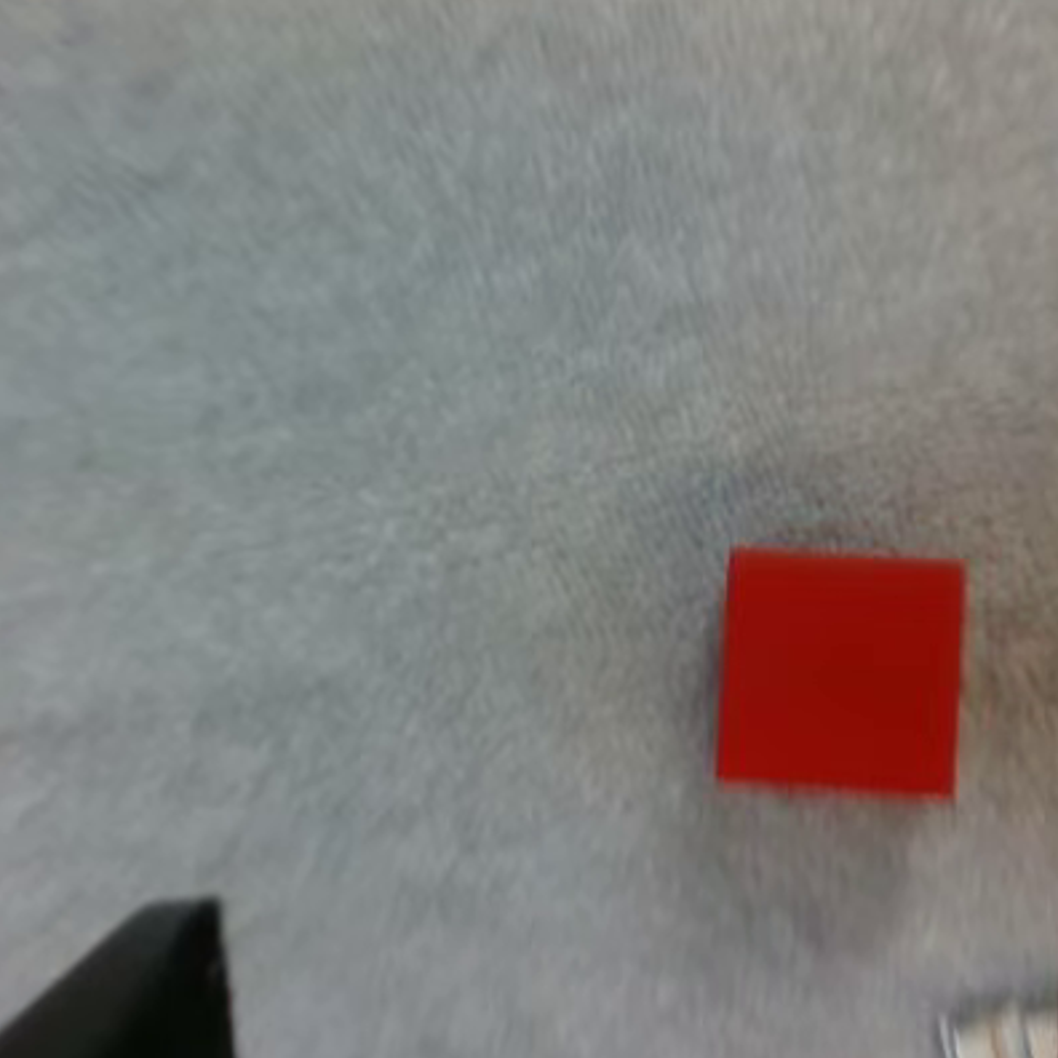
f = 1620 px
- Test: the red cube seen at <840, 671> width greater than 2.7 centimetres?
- Yes
